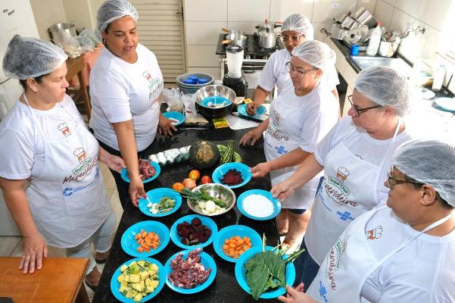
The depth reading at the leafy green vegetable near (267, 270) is 162 cm.
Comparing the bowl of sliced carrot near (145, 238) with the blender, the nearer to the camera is the bowl of sliced carrot.
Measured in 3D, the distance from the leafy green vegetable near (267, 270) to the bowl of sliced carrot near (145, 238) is 55 cm.
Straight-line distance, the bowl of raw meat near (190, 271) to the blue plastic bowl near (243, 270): 21 cm.
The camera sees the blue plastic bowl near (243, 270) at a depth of 168 cm.
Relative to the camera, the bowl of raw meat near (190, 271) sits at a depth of 164 cm.
